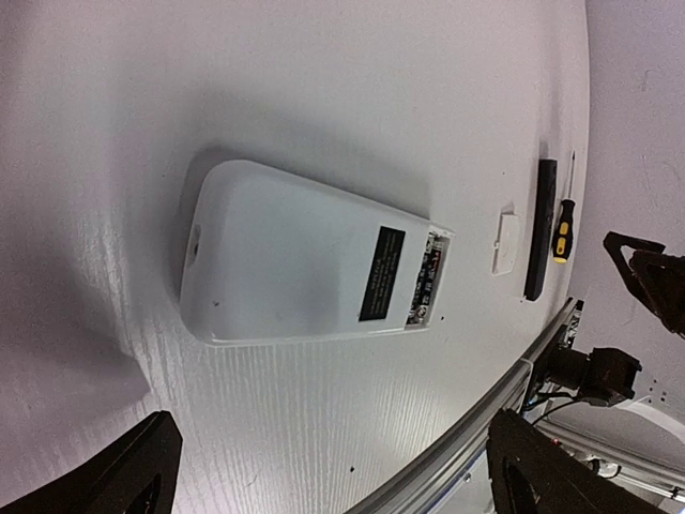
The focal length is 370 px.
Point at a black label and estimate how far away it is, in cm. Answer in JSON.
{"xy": [391, 240], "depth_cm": 14.1}
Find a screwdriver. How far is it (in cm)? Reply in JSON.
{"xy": [562, 241], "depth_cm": 40.1}
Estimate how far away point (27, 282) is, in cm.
7.3
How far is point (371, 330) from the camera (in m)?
0.147
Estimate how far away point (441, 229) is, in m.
0.168
